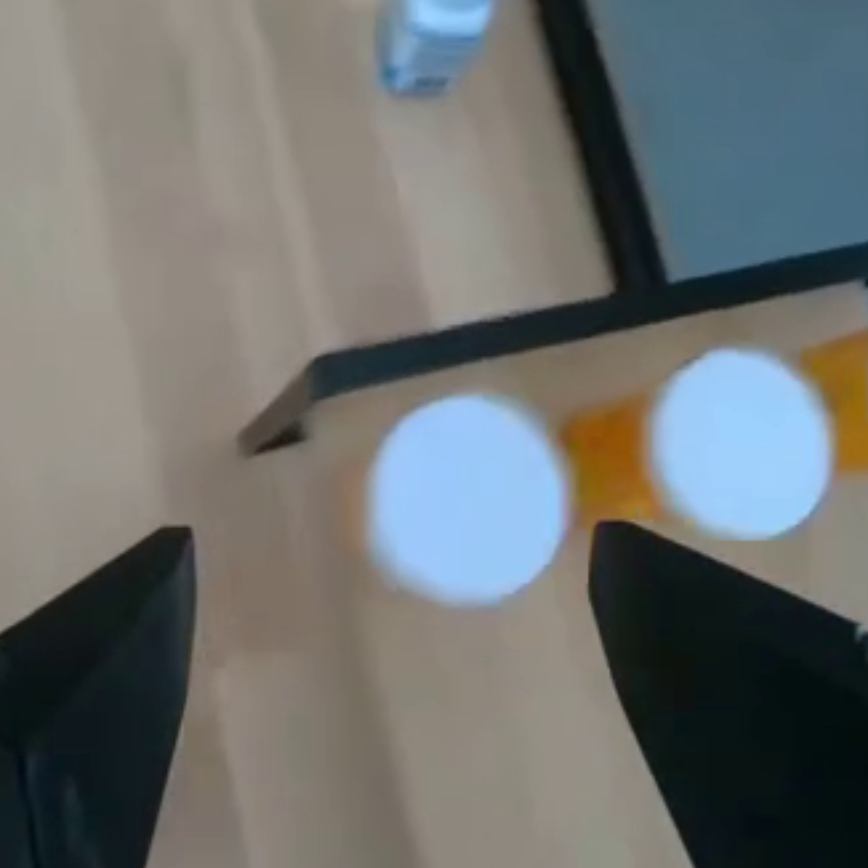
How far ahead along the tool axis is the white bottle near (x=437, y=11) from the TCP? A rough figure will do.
Approximately 31 cm
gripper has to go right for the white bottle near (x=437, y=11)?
Yes
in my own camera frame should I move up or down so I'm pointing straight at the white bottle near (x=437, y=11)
Up
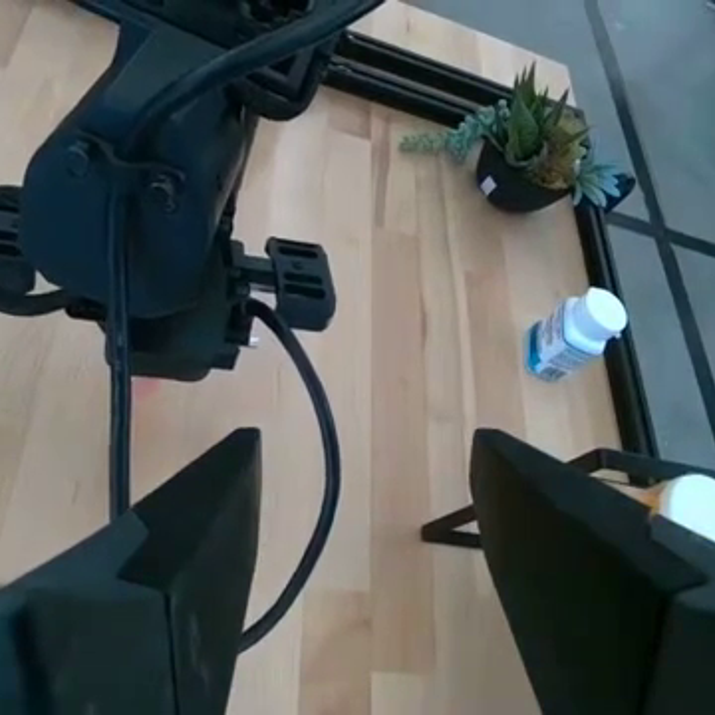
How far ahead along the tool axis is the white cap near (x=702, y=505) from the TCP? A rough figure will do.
Approximately 14 cm
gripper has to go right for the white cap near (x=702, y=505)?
Yes
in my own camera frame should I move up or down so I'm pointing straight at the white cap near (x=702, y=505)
Down
